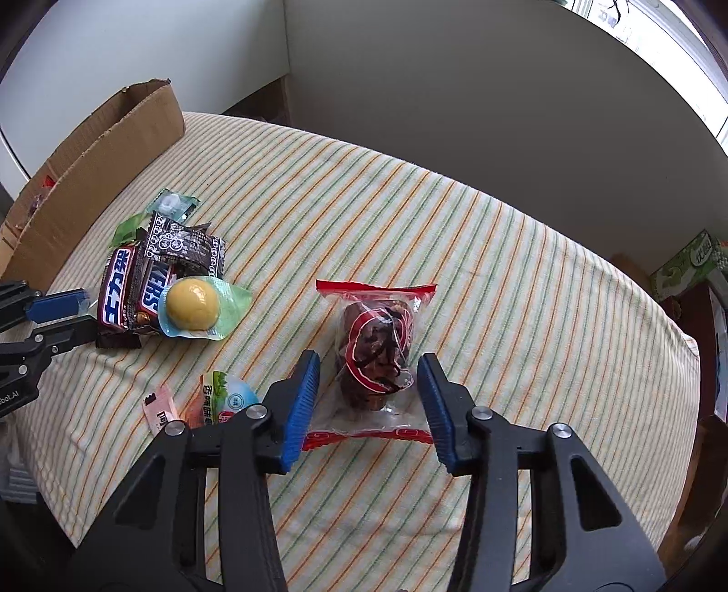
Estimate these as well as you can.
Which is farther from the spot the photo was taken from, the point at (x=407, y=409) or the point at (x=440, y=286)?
The point at (x=440, y=286)
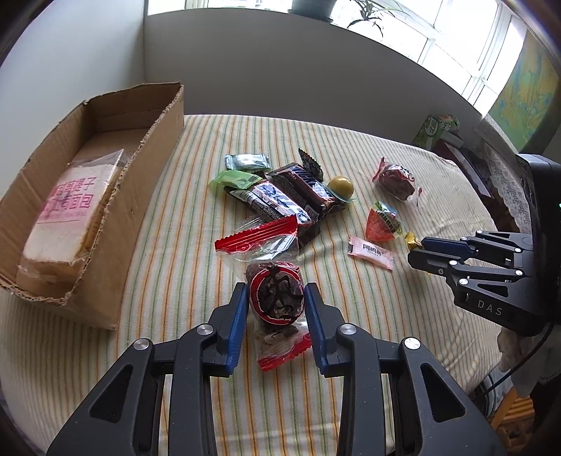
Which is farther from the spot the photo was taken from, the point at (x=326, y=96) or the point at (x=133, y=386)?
The point at (x=326, y=96)
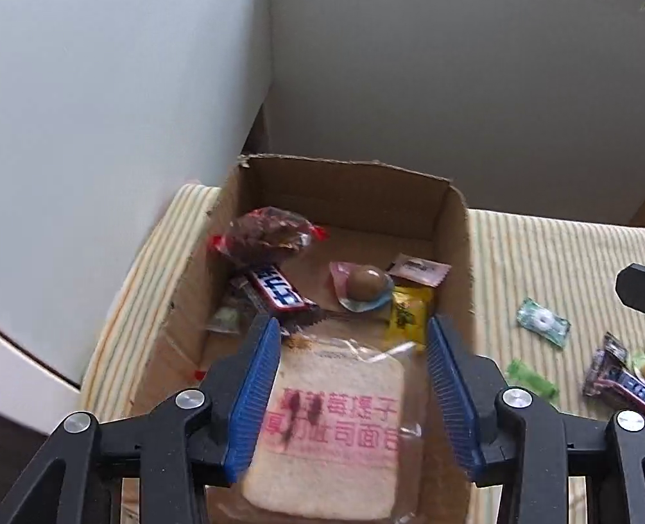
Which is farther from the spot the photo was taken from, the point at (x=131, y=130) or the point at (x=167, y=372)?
The point at (x=131, y=130)
